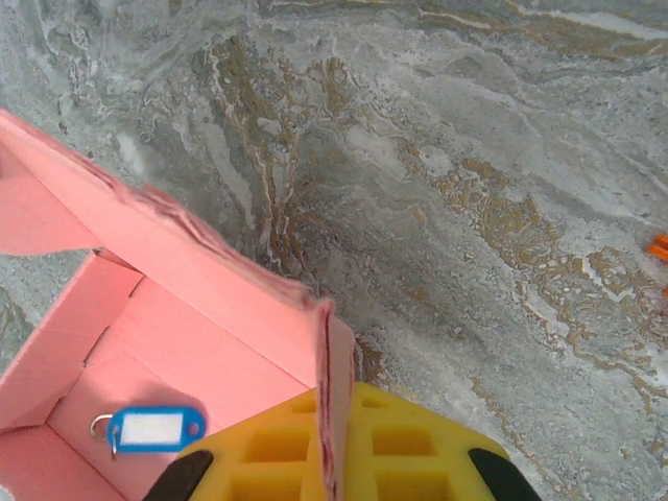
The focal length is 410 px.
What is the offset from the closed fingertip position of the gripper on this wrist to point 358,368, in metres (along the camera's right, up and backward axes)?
(0.010, -0.023, -0.108)

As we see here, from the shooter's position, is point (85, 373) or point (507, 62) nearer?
point (507, 62)

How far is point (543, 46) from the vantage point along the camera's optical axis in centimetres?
18.7

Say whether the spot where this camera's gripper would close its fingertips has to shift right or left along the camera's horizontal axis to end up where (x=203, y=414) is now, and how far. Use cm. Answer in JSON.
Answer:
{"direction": "left", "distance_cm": 7.1}

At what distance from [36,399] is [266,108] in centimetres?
19.9

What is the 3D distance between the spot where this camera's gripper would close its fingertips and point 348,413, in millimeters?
20

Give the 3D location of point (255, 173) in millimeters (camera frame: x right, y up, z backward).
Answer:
(-45, 43, -228)

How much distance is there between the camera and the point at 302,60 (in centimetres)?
22.4

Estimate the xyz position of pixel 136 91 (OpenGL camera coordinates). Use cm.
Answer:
(-12.7, 10.2, -25.9)

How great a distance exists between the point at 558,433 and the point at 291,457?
0.494 feet

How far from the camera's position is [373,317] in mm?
202

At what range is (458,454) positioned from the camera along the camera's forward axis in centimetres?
6.2

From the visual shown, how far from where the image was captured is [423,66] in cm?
20.3

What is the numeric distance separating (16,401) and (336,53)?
244 millimetres

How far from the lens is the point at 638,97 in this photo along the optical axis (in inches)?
6.83

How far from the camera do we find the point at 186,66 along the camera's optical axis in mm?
248

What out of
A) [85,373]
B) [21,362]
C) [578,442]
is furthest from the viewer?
[85,373]

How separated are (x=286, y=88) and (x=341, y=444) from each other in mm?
203

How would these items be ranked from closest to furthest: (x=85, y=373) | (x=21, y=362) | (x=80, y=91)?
1. (x=21, y=362)
2. (x=85, y=373)
3. (x=80, y=91)

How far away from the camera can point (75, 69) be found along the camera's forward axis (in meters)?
0.276

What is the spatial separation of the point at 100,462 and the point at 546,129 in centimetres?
28.3

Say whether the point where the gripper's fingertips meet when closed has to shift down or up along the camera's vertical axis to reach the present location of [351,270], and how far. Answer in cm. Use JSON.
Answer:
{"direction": "up", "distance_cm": 2.5}

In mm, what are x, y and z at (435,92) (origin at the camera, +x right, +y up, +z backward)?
(49, 78, -200)

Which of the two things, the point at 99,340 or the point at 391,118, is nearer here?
the point at 391,118

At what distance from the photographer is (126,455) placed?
8.52 inches

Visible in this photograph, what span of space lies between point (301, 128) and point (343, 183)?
0.131 ft
